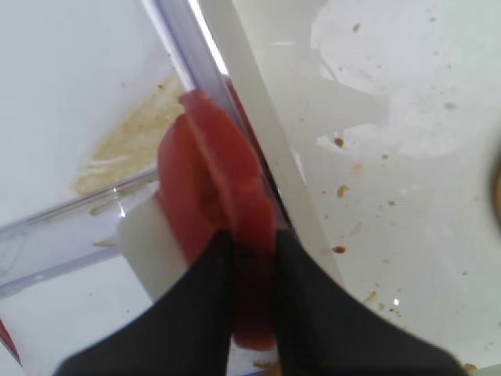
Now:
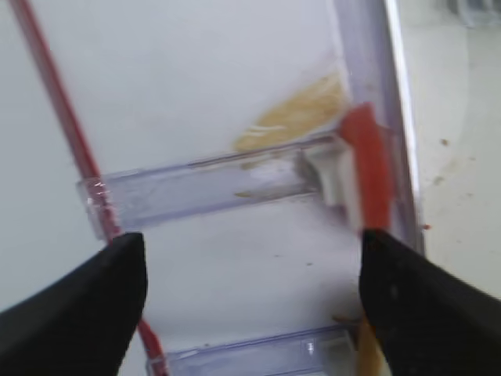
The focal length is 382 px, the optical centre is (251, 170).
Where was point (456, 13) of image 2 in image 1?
out of view
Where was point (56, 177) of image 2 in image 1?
out of view
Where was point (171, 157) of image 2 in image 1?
[7, 212]
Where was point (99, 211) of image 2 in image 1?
out of view
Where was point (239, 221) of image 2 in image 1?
[113, 274]
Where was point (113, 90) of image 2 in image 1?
out of view
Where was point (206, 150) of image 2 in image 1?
[43, 198]
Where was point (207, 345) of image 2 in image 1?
out of view
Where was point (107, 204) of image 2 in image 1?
out of view
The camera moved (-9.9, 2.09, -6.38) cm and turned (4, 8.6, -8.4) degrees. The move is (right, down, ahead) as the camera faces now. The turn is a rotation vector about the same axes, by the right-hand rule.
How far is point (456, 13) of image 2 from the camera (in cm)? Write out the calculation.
Match in image 1: out of view, so can't triangulate
Depth by eye ~ 20.9 cm
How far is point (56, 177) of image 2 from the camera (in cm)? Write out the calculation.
Match in image 1: out of view, so can't triangulate
Depth by eye ~ 23.2 cm
